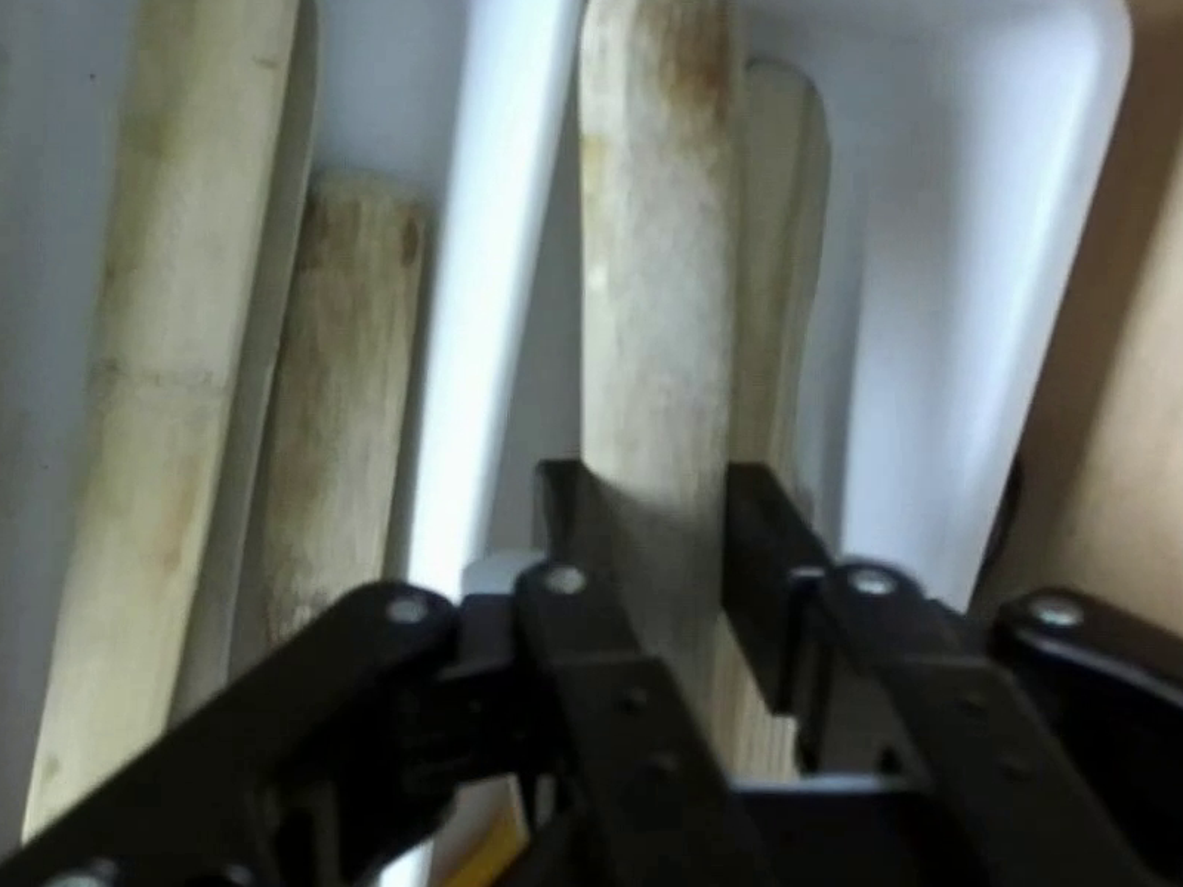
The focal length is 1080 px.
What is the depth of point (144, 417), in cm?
17.9
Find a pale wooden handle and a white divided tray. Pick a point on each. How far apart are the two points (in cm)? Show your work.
Pale wooden handle: pixel (218, 8), depth: about 16.9 cm
White divided tray: pixel (954, 27), depth: about 18.7 cm
Offset across the image: about 12.3 cm
Depth offset = 18.7 - 16.9 = 1.8 cm
Total distance = sqrt(offset across the image^2 + depth offset^2) = sqrt(12.3^2 + 1.8^2) = 12.4 cm
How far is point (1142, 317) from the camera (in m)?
0.198
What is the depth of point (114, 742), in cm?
18.5
